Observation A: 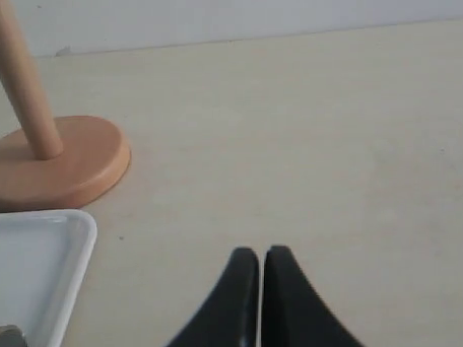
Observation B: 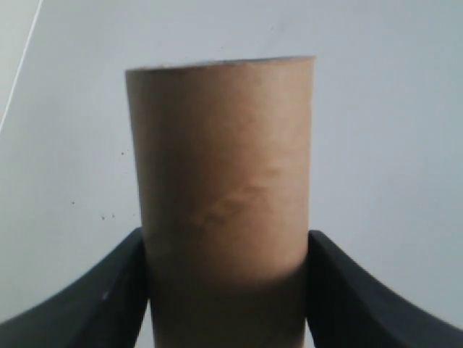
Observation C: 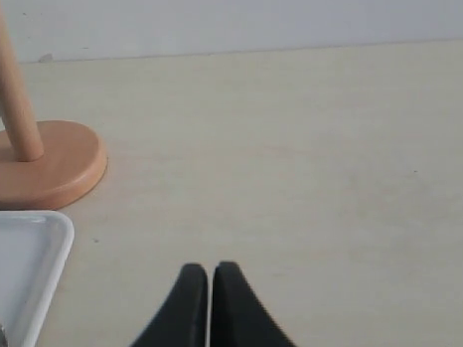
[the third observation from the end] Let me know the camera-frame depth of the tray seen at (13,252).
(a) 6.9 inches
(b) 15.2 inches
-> b
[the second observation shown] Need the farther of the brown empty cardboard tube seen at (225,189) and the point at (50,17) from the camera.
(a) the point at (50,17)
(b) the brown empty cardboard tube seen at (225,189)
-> a
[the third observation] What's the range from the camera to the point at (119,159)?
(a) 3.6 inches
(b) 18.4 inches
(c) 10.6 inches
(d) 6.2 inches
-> b
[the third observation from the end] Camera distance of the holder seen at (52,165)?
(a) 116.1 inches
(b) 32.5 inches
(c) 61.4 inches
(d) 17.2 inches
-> d
